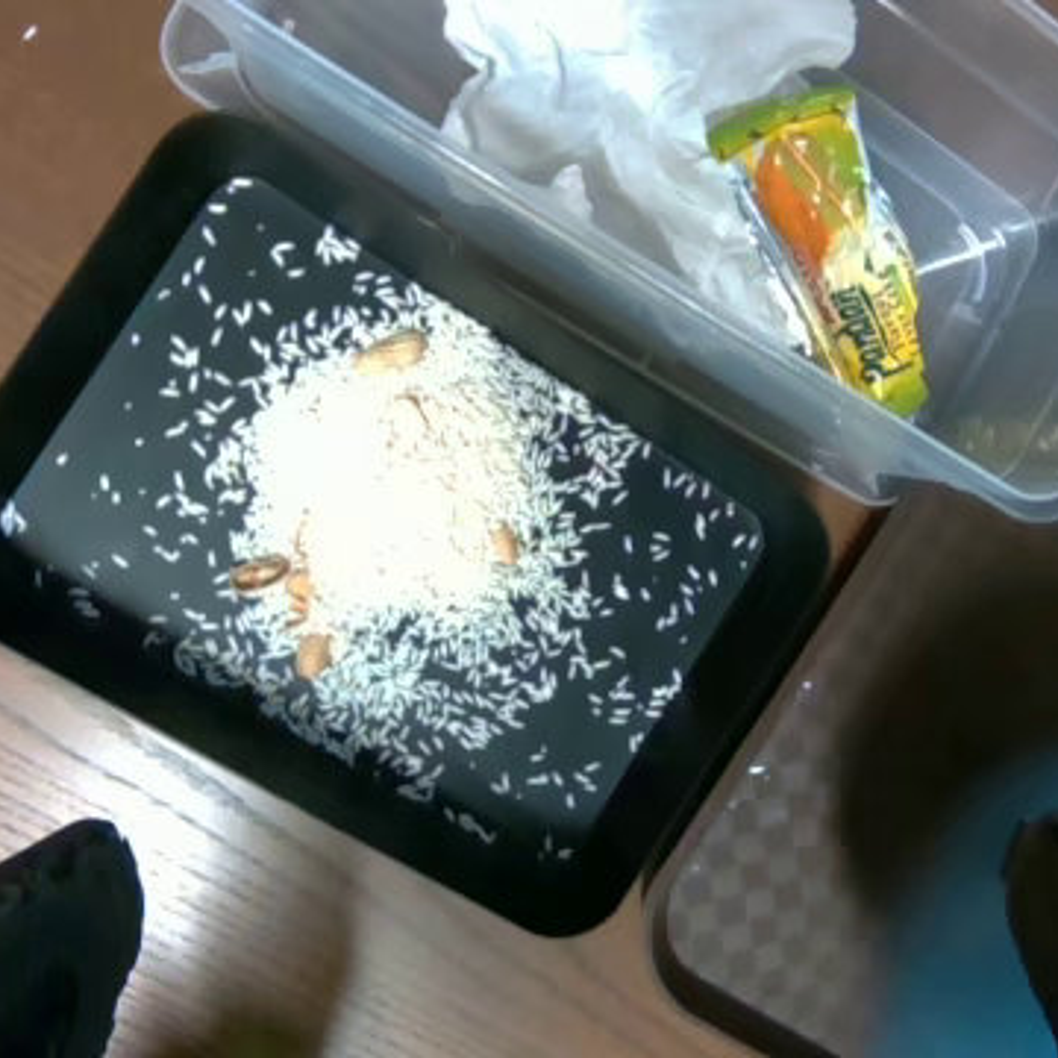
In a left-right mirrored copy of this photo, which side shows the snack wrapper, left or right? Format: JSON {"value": "left"}
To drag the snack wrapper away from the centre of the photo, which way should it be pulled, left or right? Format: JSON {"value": "right"}
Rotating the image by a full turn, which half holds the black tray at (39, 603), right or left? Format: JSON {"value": "left"}
